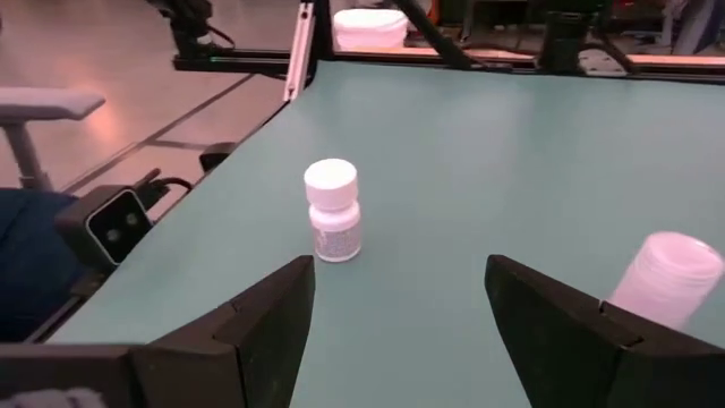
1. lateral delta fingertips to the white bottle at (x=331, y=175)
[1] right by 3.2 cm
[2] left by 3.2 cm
[2]
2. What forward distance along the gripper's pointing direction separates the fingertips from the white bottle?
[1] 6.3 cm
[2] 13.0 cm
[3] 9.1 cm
[2]
